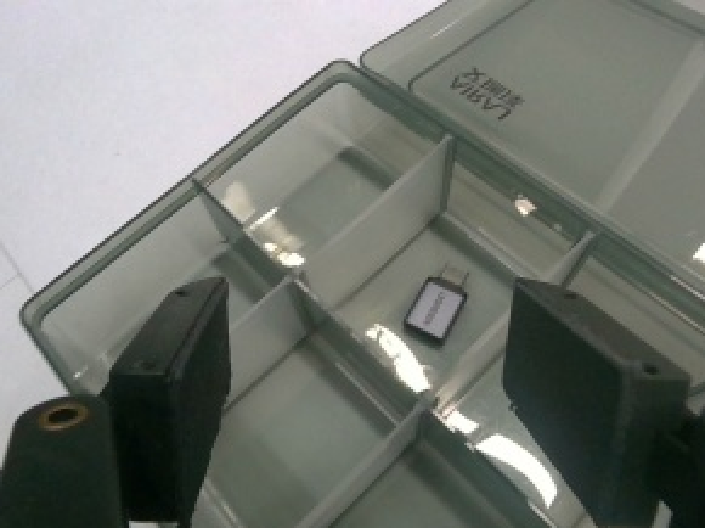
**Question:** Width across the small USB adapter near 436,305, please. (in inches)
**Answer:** 0.5 in

